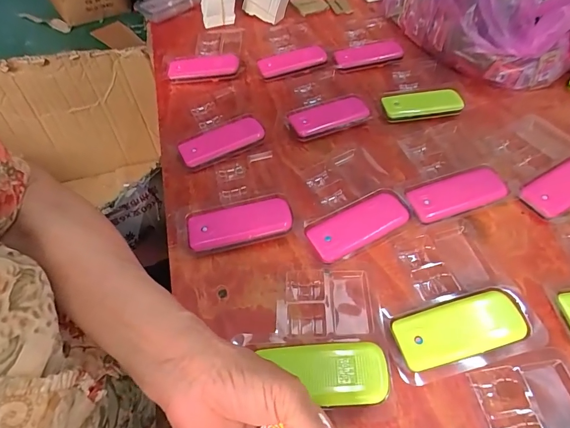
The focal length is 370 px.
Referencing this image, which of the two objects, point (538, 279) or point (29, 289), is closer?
point (29, 289)

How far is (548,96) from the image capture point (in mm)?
521

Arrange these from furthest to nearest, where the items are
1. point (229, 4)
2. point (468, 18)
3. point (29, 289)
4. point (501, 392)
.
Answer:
point (229, 4)
point (468, 18)
point (501, 392)
point (29, 289)

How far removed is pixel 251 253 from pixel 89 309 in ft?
0.531

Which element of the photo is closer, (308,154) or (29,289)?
(29,289)

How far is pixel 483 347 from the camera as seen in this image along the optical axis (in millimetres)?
297

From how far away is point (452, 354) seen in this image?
296 millimetres

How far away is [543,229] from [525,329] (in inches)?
5.31

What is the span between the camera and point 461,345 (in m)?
0.299

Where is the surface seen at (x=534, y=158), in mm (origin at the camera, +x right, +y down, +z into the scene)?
(299, -66, 439)

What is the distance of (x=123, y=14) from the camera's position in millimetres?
2003

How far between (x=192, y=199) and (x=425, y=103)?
1.067 ft

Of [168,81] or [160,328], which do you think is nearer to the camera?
[160,328]

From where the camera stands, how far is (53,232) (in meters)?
0.254

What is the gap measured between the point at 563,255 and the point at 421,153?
180mm

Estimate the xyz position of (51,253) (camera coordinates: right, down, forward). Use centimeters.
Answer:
(-15.8, 2.6, 24.9)

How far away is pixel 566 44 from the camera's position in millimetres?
503

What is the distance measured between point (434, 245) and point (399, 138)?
16.5 centimetres

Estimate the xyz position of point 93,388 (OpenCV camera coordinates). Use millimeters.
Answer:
(-143, 130, 273)

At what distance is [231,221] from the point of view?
0.375 metres

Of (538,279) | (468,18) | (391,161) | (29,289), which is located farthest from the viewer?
(468,18)

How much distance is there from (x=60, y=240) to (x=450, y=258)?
1.093ft

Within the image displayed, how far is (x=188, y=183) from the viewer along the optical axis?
427 mm
